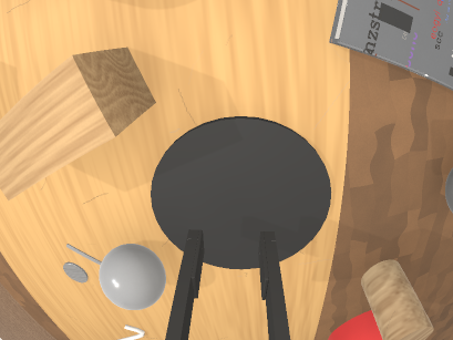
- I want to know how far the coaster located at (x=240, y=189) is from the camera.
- 14.0 cm from the camera.
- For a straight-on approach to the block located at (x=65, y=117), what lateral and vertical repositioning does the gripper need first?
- You'd go 5.6 cm left and 6.7 cm up.
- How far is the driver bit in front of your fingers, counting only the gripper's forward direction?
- Estimated 2.7 cm.
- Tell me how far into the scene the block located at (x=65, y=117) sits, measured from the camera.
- It's 7.9 cm away.
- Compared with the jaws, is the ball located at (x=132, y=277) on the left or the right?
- Left, no doubt.
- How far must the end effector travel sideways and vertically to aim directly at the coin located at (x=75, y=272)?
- Approximately 12.9 cm left and 7.5 cm down.
